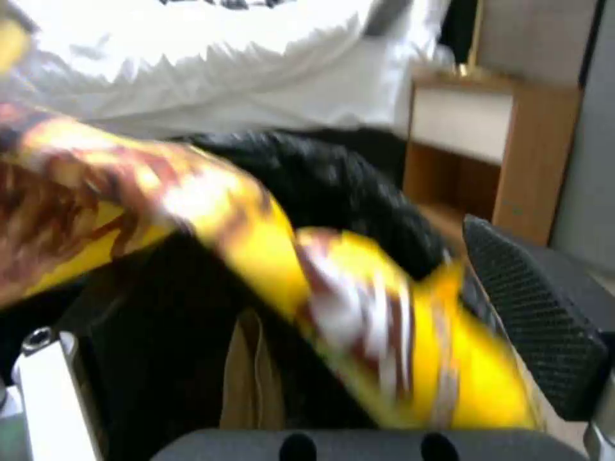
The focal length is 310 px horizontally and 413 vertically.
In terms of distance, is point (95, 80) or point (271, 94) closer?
point (95, 80)

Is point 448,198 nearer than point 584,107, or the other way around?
point 584,107

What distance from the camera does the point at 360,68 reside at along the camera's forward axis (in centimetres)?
95.1

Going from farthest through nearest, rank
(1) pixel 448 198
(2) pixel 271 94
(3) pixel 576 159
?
(1) pixel 448 198
(3) pixel 576 159
(2) pixel 271 94

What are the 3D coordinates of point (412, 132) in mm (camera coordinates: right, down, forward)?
(371, -264, 1105)

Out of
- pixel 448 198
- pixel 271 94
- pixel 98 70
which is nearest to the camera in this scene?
pixel 98 70

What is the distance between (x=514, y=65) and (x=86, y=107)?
4.162ft

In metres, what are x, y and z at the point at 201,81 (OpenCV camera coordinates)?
(-0.243, -0.255, 0.705)

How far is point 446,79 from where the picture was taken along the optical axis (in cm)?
95.5

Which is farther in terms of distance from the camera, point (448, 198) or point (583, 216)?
point (448, 198)

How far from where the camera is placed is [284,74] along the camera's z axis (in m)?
0.80

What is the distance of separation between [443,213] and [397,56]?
459 mm

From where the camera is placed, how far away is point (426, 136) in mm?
1053

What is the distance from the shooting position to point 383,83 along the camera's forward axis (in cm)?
100.5

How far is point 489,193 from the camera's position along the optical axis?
117.4 centimetres

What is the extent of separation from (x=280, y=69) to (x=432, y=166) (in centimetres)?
71.1

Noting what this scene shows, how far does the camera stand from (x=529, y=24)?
1014 mm

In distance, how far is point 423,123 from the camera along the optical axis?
1.06 m

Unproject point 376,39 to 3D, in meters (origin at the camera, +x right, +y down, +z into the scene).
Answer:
(0.217, -0.461, 0.993)

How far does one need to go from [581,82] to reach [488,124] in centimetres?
36.2

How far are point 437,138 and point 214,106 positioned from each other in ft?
2.29

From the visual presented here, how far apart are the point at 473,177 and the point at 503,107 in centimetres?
43.9

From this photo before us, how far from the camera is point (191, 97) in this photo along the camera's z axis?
70.6 cm
